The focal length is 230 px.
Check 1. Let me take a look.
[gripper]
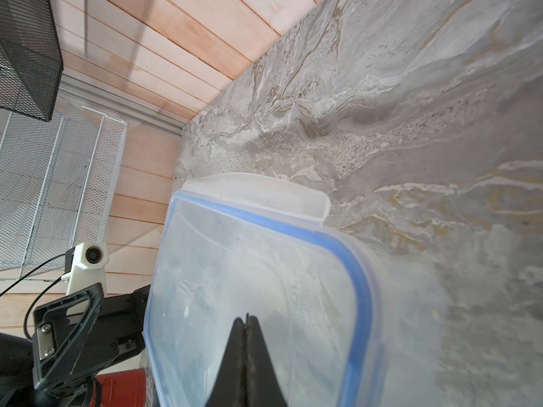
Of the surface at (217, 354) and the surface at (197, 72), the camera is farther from the surface at (197, 72).
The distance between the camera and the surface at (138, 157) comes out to 57.9 centimeters.
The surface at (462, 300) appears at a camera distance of 12.3 centimeters.
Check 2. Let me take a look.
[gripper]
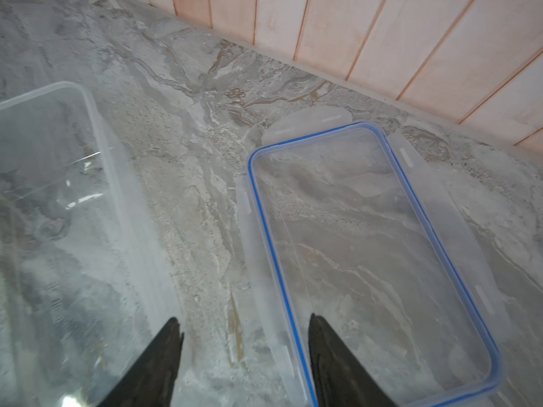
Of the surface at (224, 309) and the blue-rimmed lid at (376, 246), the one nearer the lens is the surface at (224, 309).
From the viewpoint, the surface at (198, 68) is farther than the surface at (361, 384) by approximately 22.0 centimeters.
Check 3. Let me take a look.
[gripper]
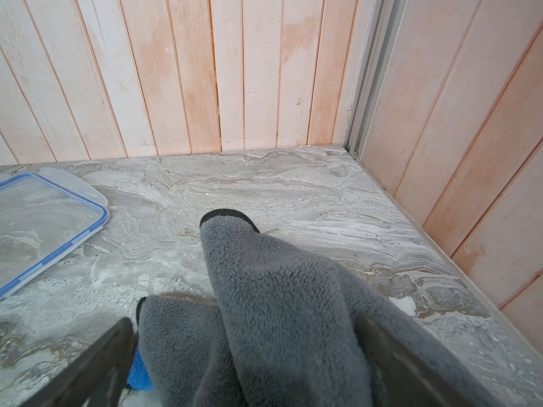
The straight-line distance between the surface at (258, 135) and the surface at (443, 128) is 30.0 centimeters.
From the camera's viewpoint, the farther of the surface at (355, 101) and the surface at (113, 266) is the surface at (355, 101).
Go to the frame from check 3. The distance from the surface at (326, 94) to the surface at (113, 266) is 44.5 centimeters.
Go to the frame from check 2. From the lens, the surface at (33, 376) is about 16.3 centimeters away.
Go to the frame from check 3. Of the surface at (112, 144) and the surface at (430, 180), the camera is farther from the surface at (112, 144).
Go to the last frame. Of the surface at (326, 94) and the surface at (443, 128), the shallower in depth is the surface at (443, 128).
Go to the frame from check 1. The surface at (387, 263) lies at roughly 15.1 centimeters from the camera.
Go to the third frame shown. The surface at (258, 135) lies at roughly 48.1 centimeters from the camera.
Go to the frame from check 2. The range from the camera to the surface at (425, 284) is 22.2 centimeters.
